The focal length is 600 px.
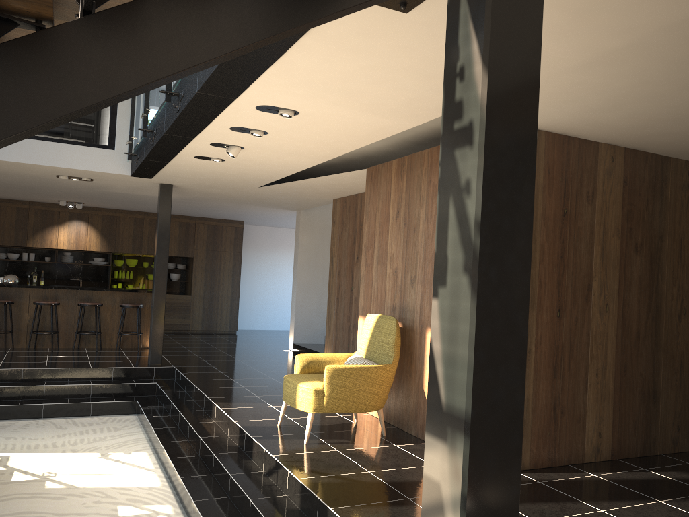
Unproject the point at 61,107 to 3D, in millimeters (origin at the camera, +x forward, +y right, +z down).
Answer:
(1882, -893, -502)

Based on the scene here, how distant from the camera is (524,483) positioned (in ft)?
14.3

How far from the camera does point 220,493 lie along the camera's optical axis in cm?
483

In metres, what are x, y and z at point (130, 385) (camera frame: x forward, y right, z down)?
(8.27, -2.96, 1.64)

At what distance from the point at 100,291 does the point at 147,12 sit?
9.18 m

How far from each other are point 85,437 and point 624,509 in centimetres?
563

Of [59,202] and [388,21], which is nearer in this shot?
[388,21]

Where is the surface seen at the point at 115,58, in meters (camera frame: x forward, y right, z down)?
(1.95, -0.75, -0.68)

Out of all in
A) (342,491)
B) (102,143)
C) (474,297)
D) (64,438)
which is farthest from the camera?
(102,143)

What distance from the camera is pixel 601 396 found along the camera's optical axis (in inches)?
199

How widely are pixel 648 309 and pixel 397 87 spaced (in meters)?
3.13

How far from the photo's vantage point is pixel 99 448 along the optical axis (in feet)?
21.1

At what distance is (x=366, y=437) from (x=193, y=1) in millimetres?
4231

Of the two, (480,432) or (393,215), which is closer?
(480,432)

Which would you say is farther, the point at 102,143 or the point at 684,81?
the point at 102,143

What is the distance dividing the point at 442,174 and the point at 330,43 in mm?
1989

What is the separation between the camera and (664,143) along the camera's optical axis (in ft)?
16.2

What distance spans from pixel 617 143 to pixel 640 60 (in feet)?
6.28

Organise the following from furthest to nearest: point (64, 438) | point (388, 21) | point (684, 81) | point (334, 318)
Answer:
point (334, 318), point (64, 438), point (684, 81), point (388, 21)

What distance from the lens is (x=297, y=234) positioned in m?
11.5

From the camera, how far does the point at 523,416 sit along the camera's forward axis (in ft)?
4.79

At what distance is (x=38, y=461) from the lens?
5.91 meters

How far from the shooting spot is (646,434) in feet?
17.4
